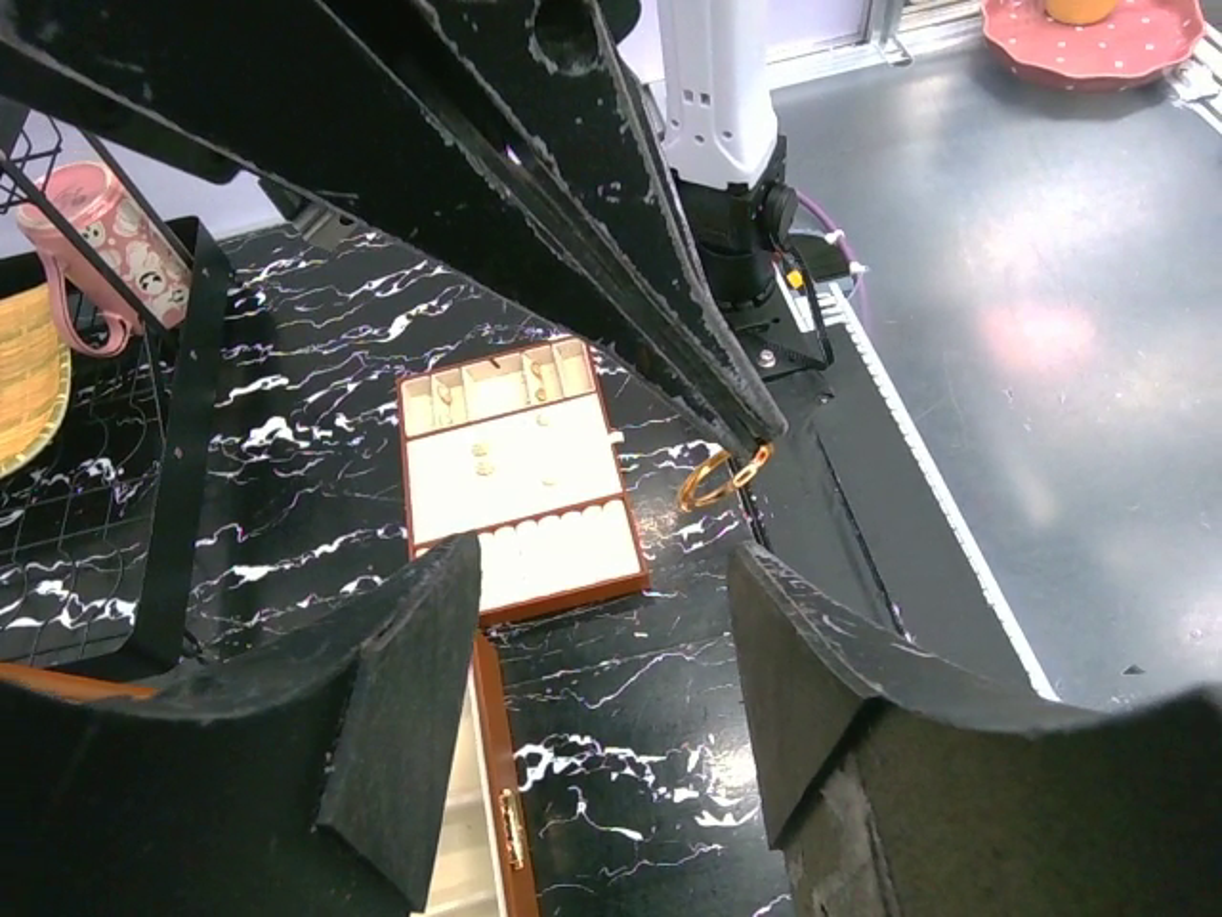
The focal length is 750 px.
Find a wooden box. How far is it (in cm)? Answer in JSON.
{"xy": [510, 440], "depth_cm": 54.8}
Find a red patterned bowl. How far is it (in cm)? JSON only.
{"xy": [1121, 52], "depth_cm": 71.1}
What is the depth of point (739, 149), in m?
0.452
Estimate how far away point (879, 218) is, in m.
0.651
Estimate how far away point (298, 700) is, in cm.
7.0
